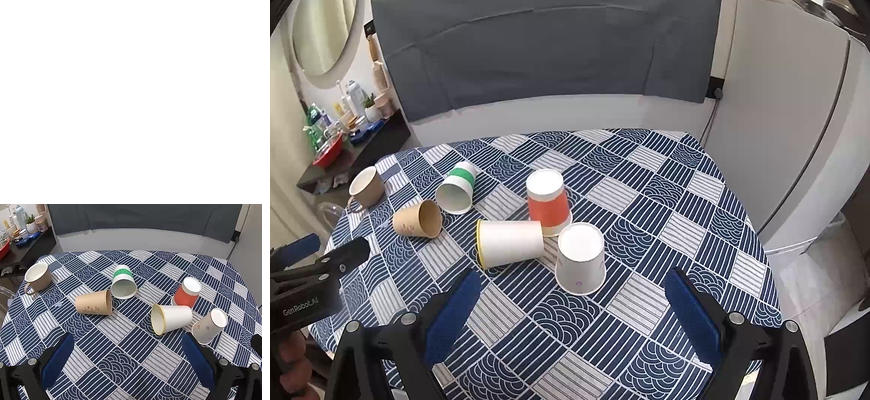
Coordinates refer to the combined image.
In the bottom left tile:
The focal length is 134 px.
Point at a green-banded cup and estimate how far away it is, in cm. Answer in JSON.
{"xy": [123, 283], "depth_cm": 36.2}
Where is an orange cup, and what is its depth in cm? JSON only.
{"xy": [187, 293], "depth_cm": 30.6}
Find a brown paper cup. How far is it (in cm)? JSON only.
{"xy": [94, 303], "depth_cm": 31.1}
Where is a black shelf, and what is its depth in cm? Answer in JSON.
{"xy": [17, 255], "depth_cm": 46.4}
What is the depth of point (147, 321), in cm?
34.3
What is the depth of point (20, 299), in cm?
37.6
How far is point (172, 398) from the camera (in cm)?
21.9
